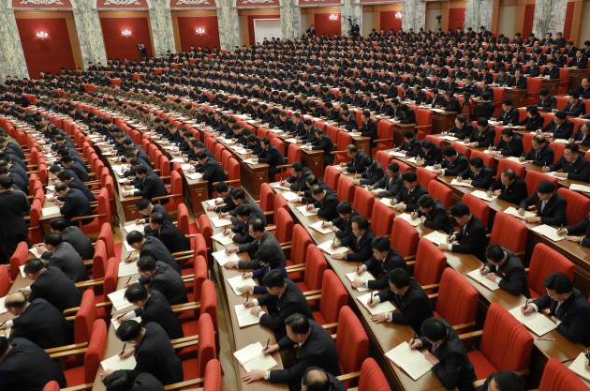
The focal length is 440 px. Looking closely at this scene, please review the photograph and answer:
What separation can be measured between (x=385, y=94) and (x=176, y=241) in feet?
28.9

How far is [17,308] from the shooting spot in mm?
4136

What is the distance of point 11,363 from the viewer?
136 inches

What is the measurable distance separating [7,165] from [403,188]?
674 centimetres

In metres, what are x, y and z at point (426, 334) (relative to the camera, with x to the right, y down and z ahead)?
(0.92, 0.96, 3.05)

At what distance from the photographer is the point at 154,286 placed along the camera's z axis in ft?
14.3

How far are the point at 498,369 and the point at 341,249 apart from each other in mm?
1993

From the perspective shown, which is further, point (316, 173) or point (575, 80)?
point (575, 80)

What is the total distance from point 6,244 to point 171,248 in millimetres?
2725

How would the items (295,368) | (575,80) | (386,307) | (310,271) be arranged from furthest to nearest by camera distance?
(575,80)
(310,271)
(386,307)
(295,368)

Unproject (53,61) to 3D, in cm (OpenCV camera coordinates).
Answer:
(-1208, -677, 2286)

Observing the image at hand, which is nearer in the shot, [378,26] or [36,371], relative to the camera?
[36,371]

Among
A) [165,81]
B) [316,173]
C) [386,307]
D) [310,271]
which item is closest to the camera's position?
[386,307]

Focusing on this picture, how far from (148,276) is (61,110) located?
43.5 ft

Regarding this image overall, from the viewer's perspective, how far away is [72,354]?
4.06 m

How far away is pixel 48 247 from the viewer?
17.3 ft

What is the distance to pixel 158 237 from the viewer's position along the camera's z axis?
18.1ft

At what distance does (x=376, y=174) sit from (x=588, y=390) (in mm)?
4455

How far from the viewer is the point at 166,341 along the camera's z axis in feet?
11.6

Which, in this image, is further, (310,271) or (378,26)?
(378,26)

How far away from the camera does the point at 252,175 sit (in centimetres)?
834

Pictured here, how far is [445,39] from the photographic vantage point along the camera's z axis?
17.7 metres

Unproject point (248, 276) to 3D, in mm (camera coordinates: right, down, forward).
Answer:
(-463, 819, 4602)
